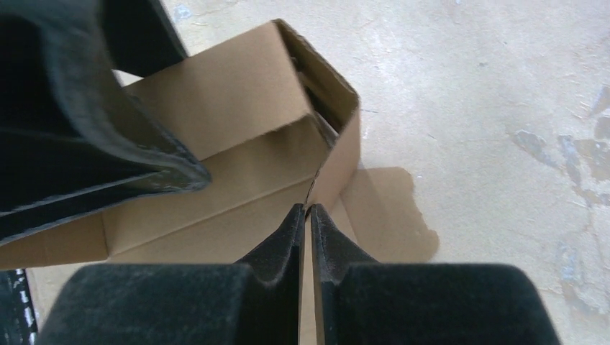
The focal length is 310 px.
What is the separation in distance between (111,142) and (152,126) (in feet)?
0.071

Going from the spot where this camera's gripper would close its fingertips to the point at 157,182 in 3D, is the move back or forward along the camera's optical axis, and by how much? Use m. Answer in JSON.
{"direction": "back", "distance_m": 0.036}

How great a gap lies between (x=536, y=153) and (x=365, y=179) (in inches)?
4.41

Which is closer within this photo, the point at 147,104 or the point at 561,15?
the point at 147,104

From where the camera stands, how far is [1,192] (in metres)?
0.074

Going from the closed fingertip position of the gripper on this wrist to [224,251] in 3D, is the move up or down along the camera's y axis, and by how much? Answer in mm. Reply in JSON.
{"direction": "down", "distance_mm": 35}

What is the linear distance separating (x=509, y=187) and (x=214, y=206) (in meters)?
0.190

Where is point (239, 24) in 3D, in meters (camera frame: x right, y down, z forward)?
(-0.056, -0.120, 0.242)

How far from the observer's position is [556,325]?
0.614 feet

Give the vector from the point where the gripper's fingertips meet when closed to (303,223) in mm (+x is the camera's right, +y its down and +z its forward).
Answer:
(-1, 2, -32)

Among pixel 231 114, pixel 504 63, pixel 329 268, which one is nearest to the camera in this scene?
pixel 329 268

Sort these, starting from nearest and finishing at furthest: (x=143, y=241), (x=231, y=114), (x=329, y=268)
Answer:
(x=329, y=268) < (x=231, y=114) < (x=143, y=241)

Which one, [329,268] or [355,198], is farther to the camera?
[355,198]

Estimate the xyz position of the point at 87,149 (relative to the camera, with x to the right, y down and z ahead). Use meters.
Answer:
(-0.056, -0.007, 0.078)

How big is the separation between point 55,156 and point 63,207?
32mm

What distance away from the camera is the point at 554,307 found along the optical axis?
0.619 ft

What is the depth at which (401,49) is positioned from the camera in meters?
0.223

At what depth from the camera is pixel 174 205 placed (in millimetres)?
194

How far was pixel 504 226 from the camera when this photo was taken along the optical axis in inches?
7.82

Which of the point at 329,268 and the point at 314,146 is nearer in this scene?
the point at 329,268

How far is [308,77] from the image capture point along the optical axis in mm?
157

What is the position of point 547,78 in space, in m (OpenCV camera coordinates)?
(0.160, -0.067, 0.208)

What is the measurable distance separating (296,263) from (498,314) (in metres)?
0.058

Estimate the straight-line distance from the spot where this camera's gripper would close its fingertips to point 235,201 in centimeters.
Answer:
6.6

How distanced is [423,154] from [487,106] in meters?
0.055

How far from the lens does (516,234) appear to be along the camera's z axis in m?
0.197

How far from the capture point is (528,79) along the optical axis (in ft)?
0.687
